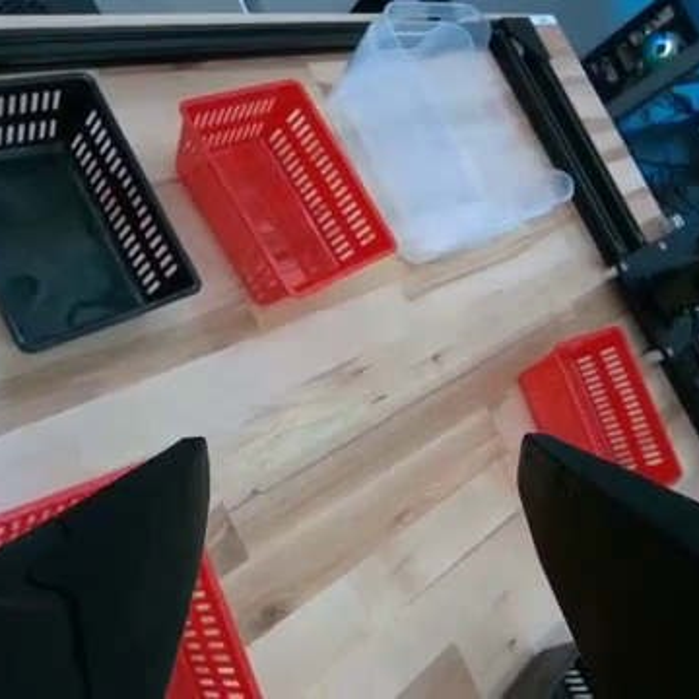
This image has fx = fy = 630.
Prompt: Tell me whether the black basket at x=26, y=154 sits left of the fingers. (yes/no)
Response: yes

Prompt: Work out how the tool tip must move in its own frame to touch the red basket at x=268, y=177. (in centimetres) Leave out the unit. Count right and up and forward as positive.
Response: (-4.2, 1.8, 42.9)

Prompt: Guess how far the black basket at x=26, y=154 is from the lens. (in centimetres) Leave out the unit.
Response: 40.7

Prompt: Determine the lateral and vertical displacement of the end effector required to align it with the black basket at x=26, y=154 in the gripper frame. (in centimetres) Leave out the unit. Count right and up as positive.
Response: (-19.4, 4.0)

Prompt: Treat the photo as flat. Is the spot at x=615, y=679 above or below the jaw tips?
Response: below

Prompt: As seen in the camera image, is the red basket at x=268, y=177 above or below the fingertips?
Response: above

